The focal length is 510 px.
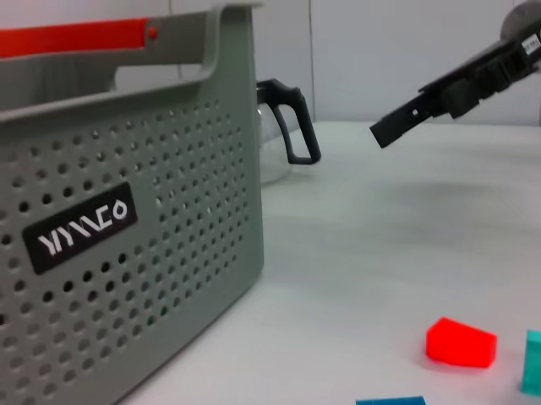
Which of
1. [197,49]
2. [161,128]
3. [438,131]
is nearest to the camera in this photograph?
[161,128]

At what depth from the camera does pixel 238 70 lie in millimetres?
321

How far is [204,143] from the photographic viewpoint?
300 millimetres

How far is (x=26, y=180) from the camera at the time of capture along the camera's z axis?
20.8 centimetres

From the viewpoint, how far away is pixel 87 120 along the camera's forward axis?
0.745 ft

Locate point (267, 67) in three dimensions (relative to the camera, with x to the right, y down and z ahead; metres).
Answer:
(0.005, -0.261, 0.974)

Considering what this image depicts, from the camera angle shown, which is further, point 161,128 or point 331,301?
point 331,301

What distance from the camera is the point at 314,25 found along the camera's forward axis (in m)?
0.946

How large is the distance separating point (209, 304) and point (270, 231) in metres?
0.172

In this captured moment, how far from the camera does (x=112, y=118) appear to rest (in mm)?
238

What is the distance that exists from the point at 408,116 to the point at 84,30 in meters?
0.283

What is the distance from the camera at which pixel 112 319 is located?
253mm

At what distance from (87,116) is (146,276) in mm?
89

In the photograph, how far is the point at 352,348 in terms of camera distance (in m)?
0.306

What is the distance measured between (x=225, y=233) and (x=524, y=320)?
19.3 cm

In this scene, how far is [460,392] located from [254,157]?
0.618ft

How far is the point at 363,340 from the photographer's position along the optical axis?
0.313 metres

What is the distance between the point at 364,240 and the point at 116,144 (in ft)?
0.873

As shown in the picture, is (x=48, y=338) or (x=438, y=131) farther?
(x=438, y=131)

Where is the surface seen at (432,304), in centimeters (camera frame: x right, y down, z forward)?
(11.2, 6.6, 34.5)

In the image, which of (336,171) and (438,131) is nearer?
(336,171)

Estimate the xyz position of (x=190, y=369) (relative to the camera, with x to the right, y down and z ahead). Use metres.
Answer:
(-0.043, 0.095, 0.299)

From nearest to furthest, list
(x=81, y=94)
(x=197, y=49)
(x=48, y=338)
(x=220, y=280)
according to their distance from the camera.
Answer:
(x=48, y=338), (x=220, y=280), (x=197, y=49), (x=81, y=94)
